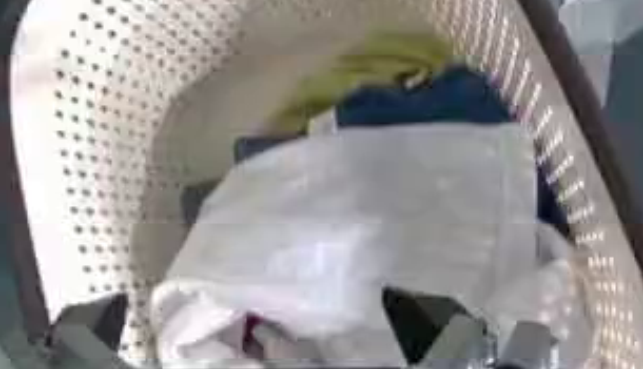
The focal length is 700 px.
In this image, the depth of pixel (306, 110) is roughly 16 inches.
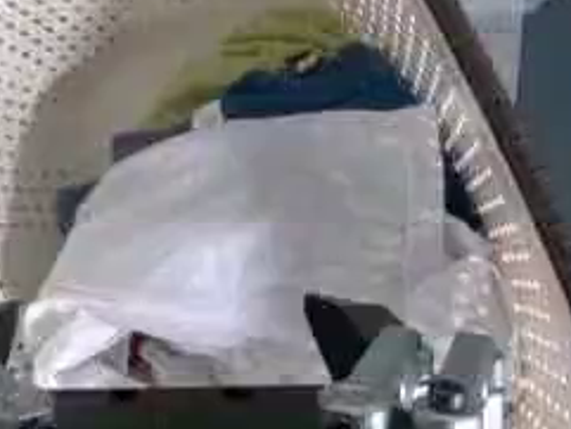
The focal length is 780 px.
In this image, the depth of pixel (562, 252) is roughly 10 inches.
